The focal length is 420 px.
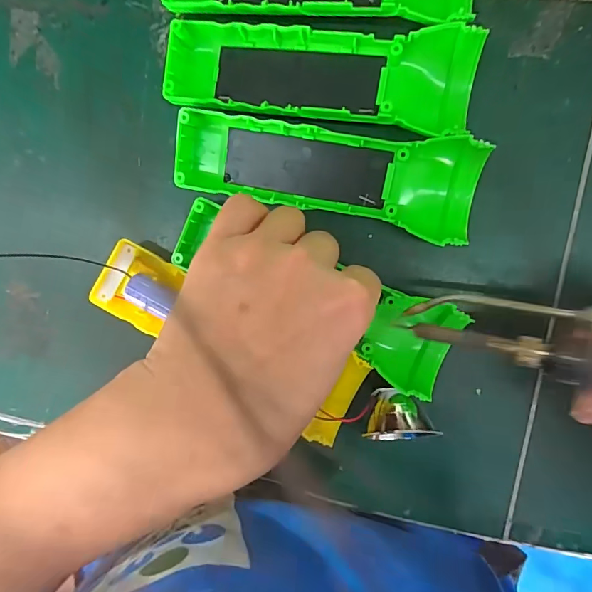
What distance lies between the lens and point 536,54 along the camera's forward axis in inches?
8.56

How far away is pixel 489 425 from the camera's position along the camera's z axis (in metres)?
0.241

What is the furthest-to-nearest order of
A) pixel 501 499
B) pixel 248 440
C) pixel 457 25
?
pixel 501 499
pixel 457 25
pixel 248 440

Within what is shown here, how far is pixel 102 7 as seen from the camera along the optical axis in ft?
0.812

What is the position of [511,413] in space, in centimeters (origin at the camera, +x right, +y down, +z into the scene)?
(12.4, 6.7, 23.9)

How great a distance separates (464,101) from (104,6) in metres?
0.215

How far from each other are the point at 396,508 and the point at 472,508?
4.3 centimetres

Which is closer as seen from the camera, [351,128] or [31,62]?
[351,128]

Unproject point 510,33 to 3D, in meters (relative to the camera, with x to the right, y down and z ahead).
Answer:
(0.112, -0.138, 0.218)

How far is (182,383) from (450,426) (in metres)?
0.168

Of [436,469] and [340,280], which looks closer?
[340,280]

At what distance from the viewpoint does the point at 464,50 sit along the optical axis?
0.207 m

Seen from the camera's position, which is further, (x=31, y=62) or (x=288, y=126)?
(x=31, y=62)

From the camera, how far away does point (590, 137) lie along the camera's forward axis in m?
0.218

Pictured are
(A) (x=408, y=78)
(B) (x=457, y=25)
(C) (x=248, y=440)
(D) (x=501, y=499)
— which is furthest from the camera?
(D) (x=501, y=499)

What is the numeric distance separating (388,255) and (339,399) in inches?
3.49

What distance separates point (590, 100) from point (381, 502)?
0.252 meters

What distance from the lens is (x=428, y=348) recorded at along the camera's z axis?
236mm

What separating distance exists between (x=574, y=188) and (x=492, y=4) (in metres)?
0.106

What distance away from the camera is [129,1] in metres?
0.244

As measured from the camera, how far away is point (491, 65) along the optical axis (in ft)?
0.722

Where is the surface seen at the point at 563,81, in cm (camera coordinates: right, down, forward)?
(13.9, -11.1, 21.7)

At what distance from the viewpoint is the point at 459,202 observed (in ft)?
0.738
